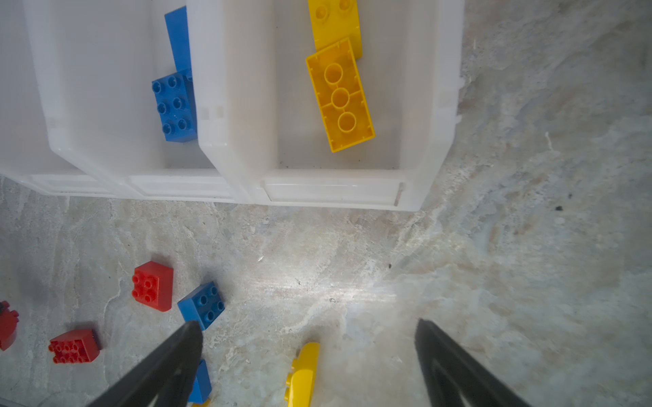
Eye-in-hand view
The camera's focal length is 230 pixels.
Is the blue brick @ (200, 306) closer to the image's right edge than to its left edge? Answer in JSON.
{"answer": "no"}
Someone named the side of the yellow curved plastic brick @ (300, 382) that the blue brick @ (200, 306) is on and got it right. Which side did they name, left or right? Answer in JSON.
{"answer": "left"}
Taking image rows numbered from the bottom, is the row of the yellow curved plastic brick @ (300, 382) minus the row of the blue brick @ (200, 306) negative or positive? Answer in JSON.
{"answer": "negative"}
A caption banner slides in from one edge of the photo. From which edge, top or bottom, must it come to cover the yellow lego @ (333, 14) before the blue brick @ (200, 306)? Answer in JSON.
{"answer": "top"}
